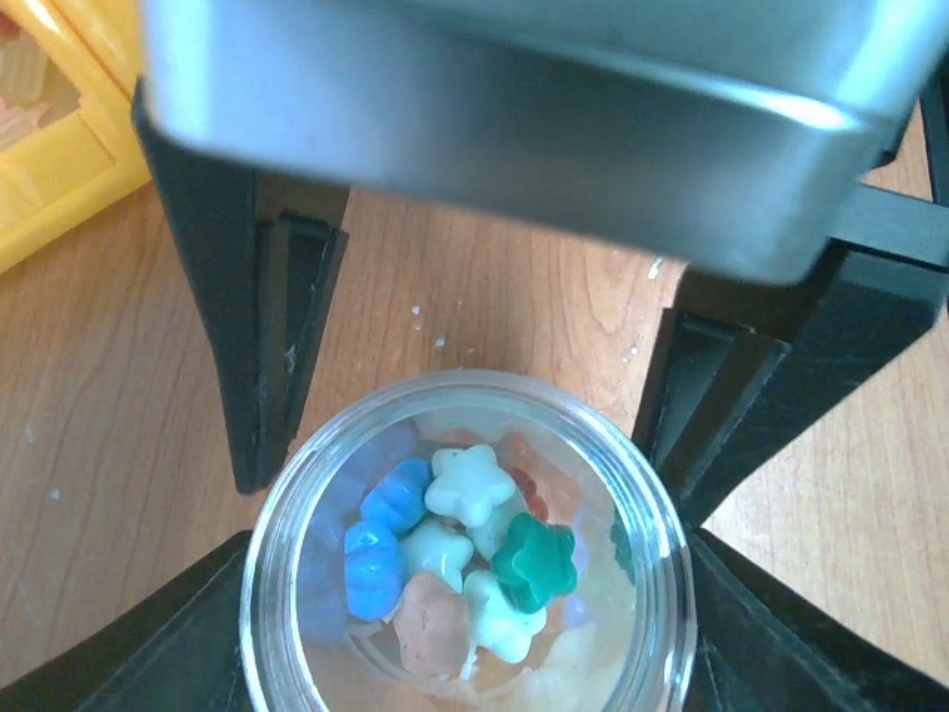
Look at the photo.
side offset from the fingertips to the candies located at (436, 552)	9mm left.
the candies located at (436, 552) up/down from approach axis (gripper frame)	35mm down.
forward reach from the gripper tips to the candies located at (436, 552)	41mm.
